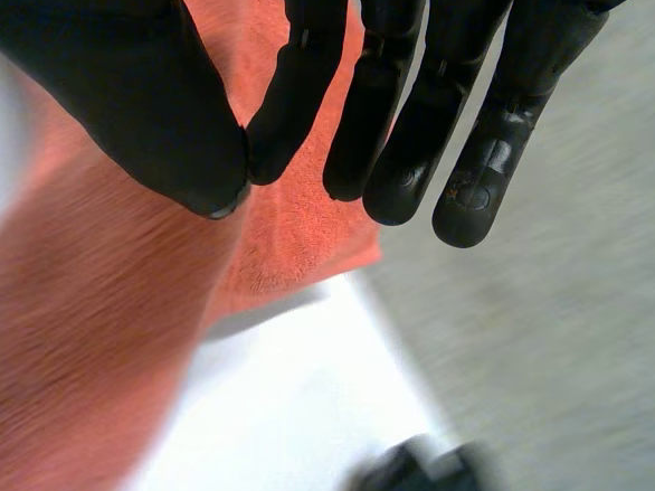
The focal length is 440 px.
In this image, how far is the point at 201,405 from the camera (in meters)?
0.287

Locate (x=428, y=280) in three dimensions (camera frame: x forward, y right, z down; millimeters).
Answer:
(632, 145, 49)

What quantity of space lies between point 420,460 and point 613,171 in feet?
1.421

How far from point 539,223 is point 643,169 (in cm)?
13.2

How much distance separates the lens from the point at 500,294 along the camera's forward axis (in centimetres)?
60.1

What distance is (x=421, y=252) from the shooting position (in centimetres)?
63.1

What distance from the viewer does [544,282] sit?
58.0 centimetres

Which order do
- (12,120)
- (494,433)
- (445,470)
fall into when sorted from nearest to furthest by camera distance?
(12,120), (445,470), (494,433)

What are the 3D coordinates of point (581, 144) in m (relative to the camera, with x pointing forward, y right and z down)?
(0.549, 0.321, -0.127)

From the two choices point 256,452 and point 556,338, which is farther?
point 556,338

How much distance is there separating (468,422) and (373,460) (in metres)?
0.252

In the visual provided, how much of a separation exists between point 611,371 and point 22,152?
66.5 cm

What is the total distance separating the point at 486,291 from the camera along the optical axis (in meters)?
0.606

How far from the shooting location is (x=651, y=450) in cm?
55.8

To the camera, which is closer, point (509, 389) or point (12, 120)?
point (12, 120)

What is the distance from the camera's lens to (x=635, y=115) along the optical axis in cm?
52.7

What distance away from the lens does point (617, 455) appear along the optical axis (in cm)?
57.2
